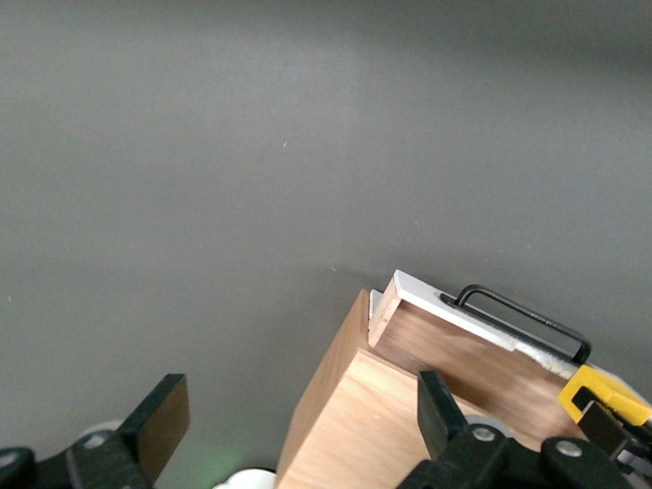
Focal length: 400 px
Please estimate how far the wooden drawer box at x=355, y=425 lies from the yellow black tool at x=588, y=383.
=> Approximately 0.241 m.
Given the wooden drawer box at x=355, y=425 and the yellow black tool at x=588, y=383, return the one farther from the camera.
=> The wooden drawer box.
